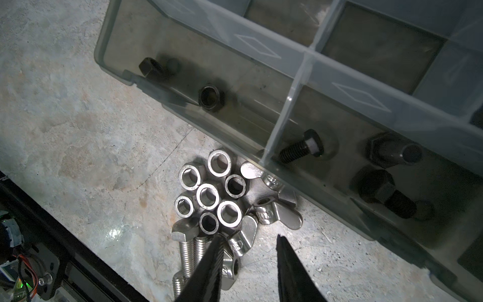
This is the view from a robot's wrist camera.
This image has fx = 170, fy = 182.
To bring the black screw located at (311,146) to the black nut located at (210,96), should the robot move it toward the left or the right side of the image? Answer: left
Gripper should back off from the black screw located at (311,146). Down or up in the image? Answer: down
In this photo, which way must the black screw located at (311,146) travel vertically to reach the black nut located at (210,96): up or down? Answer: up
